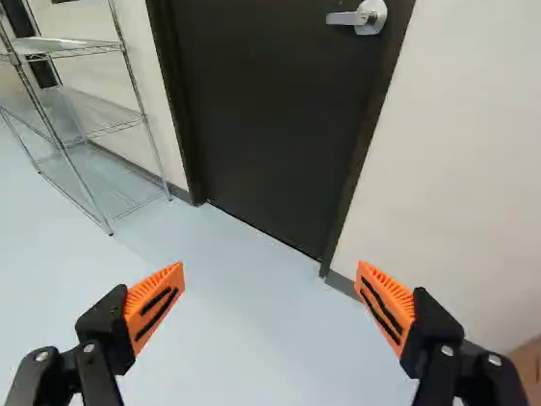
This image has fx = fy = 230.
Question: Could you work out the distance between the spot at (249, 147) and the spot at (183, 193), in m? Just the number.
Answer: 0.654

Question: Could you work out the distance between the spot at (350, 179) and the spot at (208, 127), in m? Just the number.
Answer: 0.736

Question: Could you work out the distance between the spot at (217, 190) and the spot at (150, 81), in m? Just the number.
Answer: 0.618

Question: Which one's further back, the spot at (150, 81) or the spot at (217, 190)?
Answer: spot at (217, 190)

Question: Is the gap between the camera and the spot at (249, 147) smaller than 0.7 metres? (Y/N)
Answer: N

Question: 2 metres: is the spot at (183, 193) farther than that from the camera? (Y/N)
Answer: N

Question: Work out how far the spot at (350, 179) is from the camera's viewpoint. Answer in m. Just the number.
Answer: 0.762

